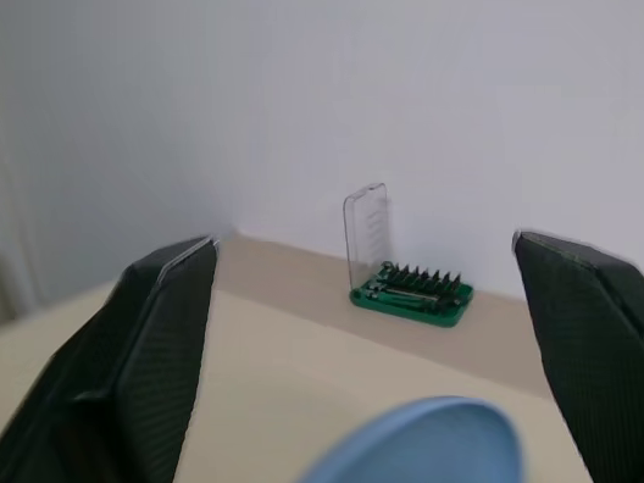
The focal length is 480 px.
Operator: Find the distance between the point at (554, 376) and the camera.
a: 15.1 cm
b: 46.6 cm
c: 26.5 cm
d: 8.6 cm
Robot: d
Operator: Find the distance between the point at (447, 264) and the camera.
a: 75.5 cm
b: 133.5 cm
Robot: a
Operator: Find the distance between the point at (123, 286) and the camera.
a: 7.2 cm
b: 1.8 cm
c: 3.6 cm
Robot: a
